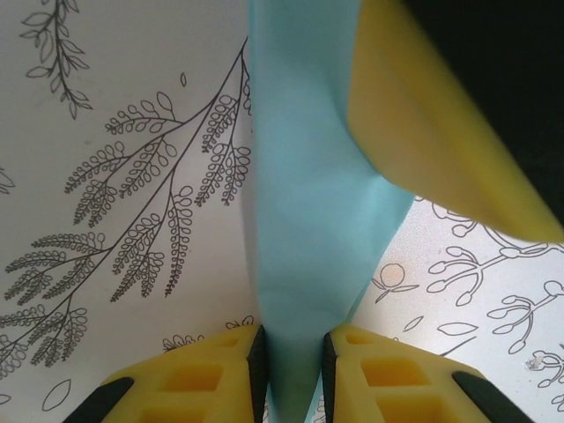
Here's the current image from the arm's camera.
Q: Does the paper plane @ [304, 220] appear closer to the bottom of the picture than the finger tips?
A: No.
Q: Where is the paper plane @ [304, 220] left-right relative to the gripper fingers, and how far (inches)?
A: Right: 0.1 inches.
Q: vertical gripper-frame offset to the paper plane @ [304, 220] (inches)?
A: Up: 1.3 inches.
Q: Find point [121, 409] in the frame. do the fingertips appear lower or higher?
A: Higher.
